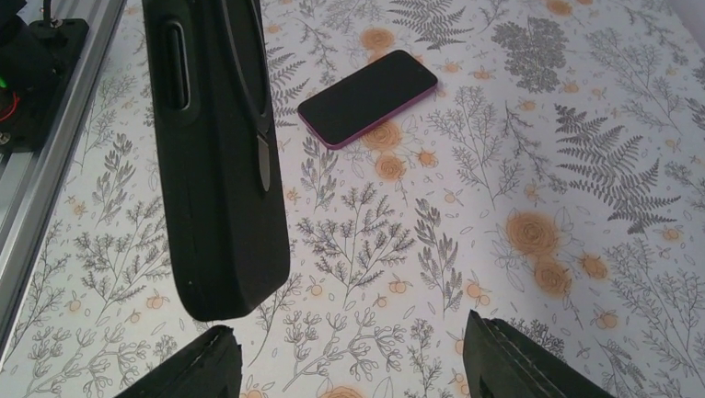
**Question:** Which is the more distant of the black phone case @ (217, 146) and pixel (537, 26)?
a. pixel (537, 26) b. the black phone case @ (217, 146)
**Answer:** a

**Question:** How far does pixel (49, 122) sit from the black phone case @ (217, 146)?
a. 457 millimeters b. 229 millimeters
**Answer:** a

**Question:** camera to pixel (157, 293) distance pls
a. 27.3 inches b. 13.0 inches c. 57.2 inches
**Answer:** b

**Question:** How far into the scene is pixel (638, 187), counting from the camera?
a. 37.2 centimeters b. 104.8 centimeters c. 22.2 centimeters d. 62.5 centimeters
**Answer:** a

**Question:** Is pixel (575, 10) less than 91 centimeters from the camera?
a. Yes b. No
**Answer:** a

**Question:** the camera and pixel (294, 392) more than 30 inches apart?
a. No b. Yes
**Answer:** a

